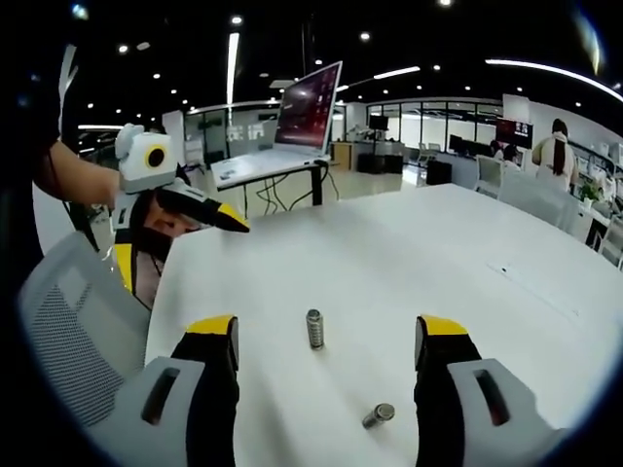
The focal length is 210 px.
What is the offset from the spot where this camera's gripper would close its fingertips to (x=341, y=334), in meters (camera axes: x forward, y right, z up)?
(0.093, 0.021, -0.060)

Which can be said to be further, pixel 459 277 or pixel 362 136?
pixel 362 136

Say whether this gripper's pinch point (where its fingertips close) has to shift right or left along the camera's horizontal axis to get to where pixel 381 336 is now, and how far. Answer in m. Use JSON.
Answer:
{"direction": "right", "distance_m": 0.068}

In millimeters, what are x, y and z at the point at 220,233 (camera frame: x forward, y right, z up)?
(471, -246, -9)

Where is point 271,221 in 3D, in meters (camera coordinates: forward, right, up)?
(0.526, -0.126, 0.021)

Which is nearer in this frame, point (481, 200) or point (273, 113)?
point (481, 200)

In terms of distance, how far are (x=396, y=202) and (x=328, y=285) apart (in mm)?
454

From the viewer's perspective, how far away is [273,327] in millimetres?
228

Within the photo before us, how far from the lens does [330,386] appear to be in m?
0.16

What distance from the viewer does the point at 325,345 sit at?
0.20 meters

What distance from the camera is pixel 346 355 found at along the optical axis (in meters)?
0.19

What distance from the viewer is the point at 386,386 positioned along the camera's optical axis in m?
0.15

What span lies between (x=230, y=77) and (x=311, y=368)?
209.15 inches

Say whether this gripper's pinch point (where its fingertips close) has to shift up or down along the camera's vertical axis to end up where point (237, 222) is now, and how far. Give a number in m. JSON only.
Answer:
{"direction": "up", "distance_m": 0.071}

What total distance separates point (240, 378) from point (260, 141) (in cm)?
587.6

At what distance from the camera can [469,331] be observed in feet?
0.62

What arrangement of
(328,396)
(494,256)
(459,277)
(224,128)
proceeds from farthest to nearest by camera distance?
(224,128) > (494,256) > (459,277) > (328,396)

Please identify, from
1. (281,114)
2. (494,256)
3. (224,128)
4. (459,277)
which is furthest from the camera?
(224,128)

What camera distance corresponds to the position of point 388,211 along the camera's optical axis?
571mm

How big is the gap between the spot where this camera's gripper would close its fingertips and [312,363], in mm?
98

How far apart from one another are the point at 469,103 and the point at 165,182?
20.540ft

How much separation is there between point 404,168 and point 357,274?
5.68 metres

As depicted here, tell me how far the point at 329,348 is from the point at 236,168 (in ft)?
1.41

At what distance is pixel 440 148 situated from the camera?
4.46m

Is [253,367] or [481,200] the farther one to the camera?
[481,200]

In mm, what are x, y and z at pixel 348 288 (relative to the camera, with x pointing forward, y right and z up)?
(292, 43, -86)

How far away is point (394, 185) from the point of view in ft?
12.89
